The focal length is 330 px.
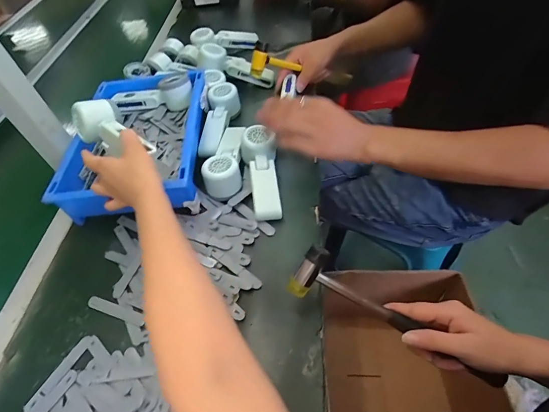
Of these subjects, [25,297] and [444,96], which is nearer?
[25,297]

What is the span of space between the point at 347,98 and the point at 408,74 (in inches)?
8.40

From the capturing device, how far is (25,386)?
380 millimetres

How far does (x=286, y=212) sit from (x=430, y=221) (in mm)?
347

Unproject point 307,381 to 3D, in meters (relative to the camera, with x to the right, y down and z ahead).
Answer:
(0.035, 0.191, 0.367)

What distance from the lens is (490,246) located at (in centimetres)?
134.4

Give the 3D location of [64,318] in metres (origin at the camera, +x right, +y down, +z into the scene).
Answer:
(-0.285, 0.151, 0.432)

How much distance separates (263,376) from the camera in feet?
0.844

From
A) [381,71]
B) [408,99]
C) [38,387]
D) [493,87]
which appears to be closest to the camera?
[38,387]

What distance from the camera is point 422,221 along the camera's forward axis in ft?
2.259

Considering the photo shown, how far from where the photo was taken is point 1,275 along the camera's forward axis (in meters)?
0.908

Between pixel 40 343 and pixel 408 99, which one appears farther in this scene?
pixel 408 99

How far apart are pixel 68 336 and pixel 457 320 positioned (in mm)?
465

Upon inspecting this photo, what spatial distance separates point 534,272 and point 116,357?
4.602 ft

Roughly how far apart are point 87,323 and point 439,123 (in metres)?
0.880

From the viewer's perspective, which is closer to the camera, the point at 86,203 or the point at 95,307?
the point at 95,307

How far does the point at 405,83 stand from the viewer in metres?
1.201

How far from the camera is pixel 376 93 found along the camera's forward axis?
1.202 metres

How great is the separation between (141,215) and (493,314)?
50.08 inches

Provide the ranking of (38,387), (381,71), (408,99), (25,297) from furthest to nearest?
(381,71), (408,99), (25,297), (38,387)

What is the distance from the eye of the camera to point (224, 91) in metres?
0.645

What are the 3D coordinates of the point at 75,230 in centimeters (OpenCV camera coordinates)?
(-32.3, 3.9, 51.9)

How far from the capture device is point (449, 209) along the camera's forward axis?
2.199ft
